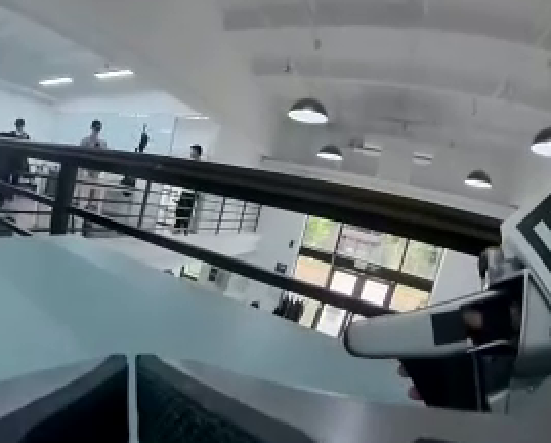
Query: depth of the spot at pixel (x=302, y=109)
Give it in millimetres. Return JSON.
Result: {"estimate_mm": 3974}
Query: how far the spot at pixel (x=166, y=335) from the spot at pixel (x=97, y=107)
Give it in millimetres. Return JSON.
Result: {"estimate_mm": 5200}
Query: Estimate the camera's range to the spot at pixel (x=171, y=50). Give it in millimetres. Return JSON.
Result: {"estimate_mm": 3445}
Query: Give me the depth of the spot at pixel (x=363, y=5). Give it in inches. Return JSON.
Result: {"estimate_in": 151.9}
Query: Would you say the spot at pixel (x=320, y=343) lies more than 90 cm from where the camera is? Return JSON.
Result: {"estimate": false}
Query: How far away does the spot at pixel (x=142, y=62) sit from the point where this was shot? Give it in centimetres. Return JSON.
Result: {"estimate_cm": 302.2}
